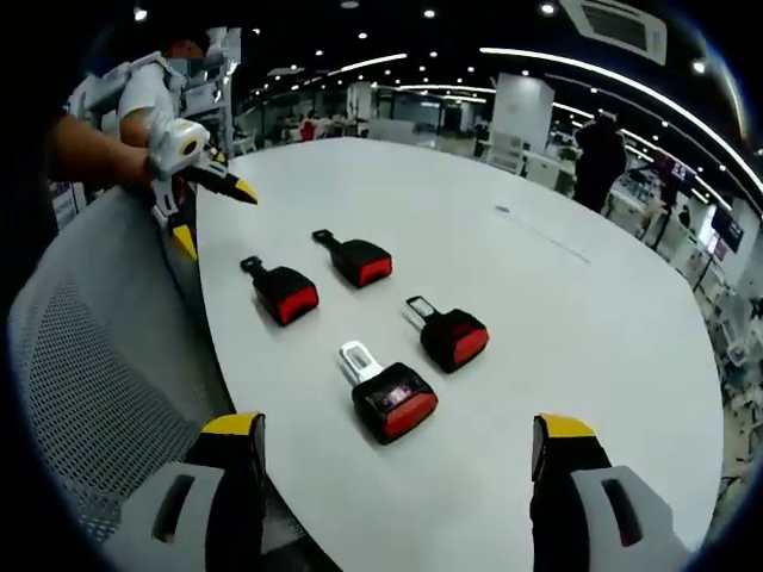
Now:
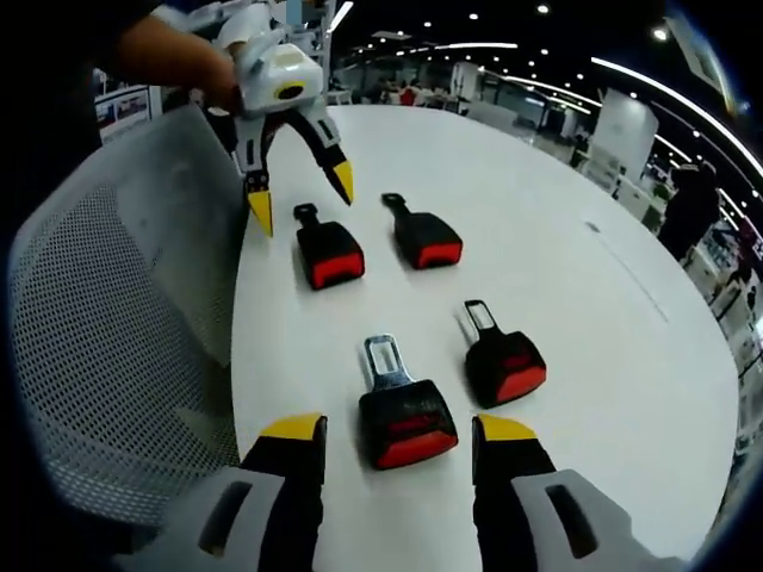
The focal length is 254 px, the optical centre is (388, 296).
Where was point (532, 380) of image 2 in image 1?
[478, 341]
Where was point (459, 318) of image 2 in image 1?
[405, 314]
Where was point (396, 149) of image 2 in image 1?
[311, 187]
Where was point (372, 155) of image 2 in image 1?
[292, 198]
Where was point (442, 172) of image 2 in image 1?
[357, 199]
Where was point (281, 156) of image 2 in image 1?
[210, 217]
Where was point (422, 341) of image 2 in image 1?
[382, 339]
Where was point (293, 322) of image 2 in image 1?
[275, 355]
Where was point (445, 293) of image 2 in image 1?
[388, 299]
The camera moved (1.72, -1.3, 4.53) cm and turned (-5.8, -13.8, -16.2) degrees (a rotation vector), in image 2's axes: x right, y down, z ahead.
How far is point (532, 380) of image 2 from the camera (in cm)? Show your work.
Match in image 1: (478, 341)
Lens distortion: too large to triangulate
Depth by eye ≈ 15.3 cm
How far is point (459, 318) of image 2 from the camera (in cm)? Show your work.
Match in image 1: (405, 314)
Lens distortion: small
Corrected for the turn = (405, 314) rotated by (5.8, 13.8, 16.2) degrees = (465, 302)
Parallax in y = 302 - 318 = -16 px
Pixels from centre = 302 - 296 = 6 px
Depth = (focal length · move down - pixels from centre · move ahead) / parallax = (254 · (-1.3) - 6 · 4.53) / (-16) = (-330.2 - 27.18) / (-16) = -357.38 / (-16) = 22.3 cm
